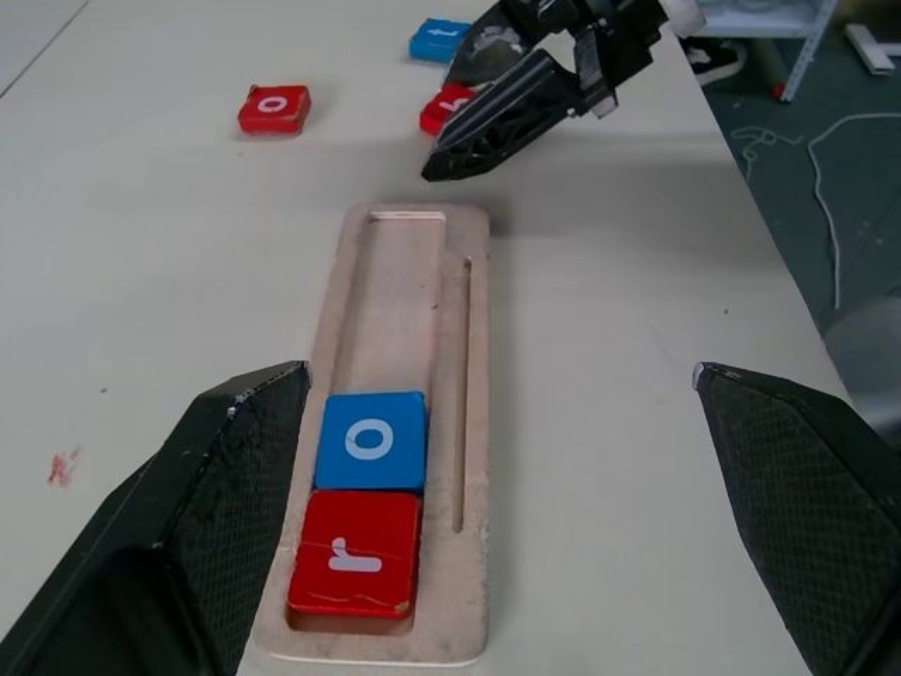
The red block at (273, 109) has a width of 0.03 metres.
